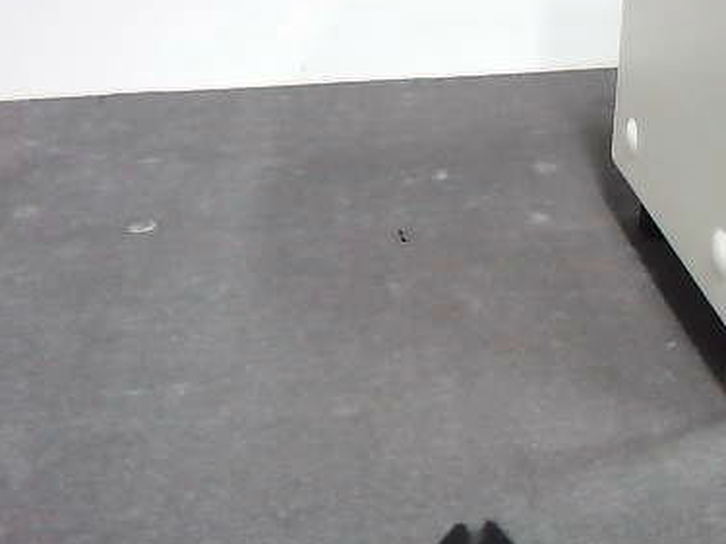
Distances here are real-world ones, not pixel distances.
The distance from pixel column 361, row 215 to pixel column 99, row 221 is 14.8cm.
Pixel column 438, row 407 has a depth from the camera of 34.5cm.
The scene depth at pixel column 709, row 430 is 31.5cm.
In the real scene, pixel column 438, row 407 and pixel column 453, row 471 are separated by 3.9cm, point to point.
Between pixel column 99, row 221 and pixel column 715, row 14, the one that comes first in depth is pixel column 715, row 14.
